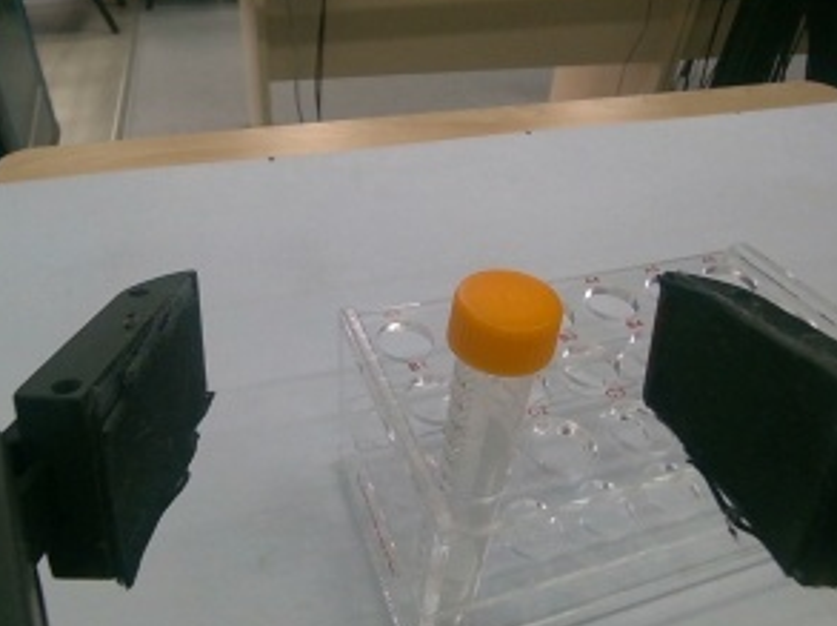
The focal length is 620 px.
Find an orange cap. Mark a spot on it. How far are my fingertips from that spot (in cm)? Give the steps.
Where the fingertips would meet: at (418, 336), depth ~ 11.2 cm
Orange cap: at (507, 307), depth ~ 11.7 cm
Ahead = object depth - fingertip depth = 11.7 - 11.2 = 0.5 cm
Right of the fingertips ~ 1.7 cm
Down from the fingertips ~ -0.5 cm
Straight-line distance = sqrt(ahead**2 + right**2 + down**2) = sqrt(0.5**2 + 1.7**2 + (-0.5)**2) = 1.8 cm
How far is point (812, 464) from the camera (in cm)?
7.3
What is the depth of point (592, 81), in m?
1.964
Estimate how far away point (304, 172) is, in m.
0.417
